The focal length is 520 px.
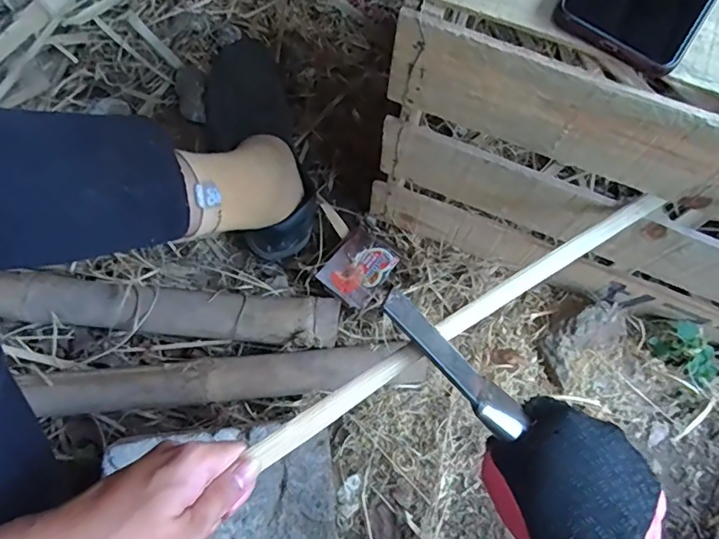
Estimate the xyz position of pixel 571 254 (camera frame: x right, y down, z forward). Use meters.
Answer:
(0.165, -0.012, 0.408)

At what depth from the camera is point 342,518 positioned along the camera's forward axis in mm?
545

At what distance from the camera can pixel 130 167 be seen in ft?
1.41

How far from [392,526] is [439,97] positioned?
0.43 metres

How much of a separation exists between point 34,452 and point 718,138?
48.1 centimetres

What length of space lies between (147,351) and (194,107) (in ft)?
1.04

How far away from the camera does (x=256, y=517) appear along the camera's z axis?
1.468ft

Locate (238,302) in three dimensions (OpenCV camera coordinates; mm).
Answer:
(-133, 37, 575)

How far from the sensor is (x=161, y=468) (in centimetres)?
28.9

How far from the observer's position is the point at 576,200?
0.44m

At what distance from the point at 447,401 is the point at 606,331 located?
0.19 meters

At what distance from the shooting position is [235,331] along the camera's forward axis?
1.848 ft

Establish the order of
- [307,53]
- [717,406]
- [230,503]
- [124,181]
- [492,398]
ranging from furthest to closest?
[307,53]
[717,406]
[124,181]
[492,398]
[230,503]

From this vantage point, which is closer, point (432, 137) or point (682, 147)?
point (682, 147)

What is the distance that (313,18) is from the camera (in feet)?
2.46

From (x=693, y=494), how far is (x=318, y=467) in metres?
0.43

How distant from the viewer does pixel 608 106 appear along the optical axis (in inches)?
13.11

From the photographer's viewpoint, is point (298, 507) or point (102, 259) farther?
point (102, 259)

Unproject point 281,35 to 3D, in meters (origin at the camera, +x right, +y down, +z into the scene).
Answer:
(-0.109, -0.326, 0.729)

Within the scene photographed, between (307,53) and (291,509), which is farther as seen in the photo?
(307,53)

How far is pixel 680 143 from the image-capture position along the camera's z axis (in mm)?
338

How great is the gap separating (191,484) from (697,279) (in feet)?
1.51

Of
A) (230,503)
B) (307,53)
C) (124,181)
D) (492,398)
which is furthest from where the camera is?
(307,53)
